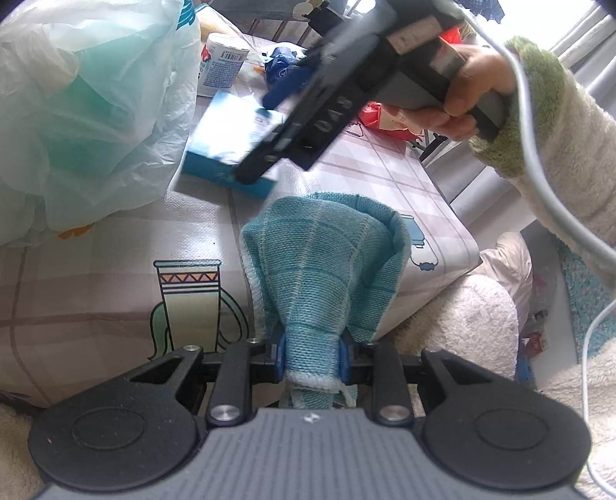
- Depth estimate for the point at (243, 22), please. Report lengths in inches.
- Maybe 40.5 inches.
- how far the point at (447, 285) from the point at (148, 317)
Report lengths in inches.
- 11.1 inches or so.
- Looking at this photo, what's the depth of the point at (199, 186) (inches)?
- Maybe 6.9 inches.
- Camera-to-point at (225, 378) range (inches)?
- Close to 3.0 inches.
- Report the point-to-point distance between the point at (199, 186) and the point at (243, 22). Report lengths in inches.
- Straight line: 57.9 inches.
